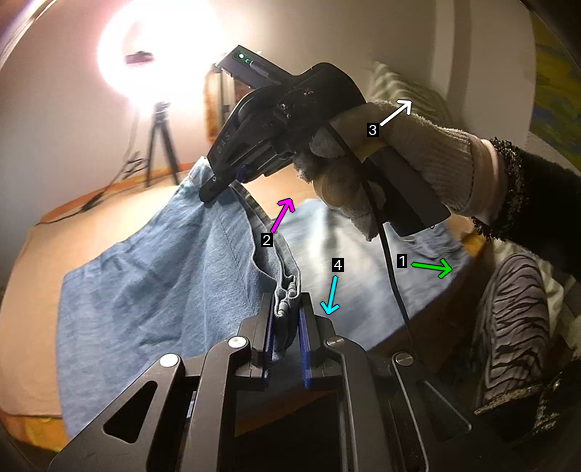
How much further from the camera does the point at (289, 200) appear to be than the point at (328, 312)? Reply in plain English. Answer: About 6.2 inches.
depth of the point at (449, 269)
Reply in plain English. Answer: The point at (449, 269) sits about 9.9 inches away.
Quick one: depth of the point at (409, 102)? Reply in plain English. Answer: About 21.1 inches.
